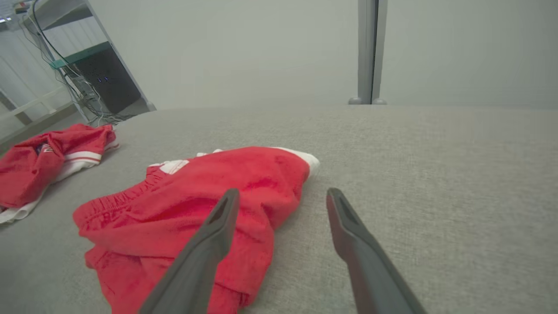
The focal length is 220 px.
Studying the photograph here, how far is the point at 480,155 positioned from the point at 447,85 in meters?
0.405

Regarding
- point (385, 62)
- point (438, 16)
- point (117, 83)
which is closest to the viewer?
point (438, 16)

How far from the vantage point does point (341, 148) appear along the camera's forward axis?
0.235 meters

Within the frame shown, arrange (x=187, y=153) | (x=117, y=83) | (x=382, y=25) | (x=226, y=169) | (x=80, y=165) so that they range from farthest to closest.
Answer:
(x=117, y=83), (x=382, y=25), (x=80, y=165), (x=187, y=153), (x=226, y=169)

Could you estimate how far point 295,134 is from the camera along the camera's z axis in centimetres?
27.9

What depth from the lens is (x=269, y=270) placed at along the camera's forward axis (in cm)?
15.1

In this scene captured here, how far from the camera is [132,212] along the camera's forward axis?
0.156 meters

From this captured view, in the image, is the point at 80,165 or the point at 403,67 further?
the point at 403,67

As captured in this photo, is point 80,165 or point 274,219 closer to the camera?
point 274,219

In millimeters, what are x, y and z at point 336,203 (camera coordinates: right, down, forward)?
(25, 12, 92)

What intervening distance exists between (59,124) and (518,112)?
310.3 centimetres

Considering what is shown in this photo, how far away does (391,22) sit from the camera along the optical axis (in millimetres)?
453

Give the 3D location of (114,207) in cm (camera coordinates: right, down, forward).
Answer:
(-12.8, 2.6, 16.6)

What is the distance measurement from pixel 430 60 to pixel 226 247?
597mm

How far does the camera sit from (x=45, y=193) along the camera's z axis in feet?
1.057

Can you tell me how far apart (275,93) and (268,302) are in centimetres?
67.6

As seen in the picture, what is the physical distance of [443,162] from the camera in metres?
0.192

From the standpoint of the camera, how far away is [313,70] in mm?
610

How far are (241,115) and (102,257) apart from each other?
0.915 ft

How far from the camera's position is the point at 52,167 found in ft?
1.019

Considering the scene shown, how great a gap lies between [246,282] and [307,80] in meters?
0.625

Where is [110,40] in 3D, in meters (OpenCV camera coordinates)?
(-0.688, -0.552, 0.852)

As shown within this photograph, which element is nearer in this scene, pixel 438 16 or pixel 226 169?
pixel 226 169
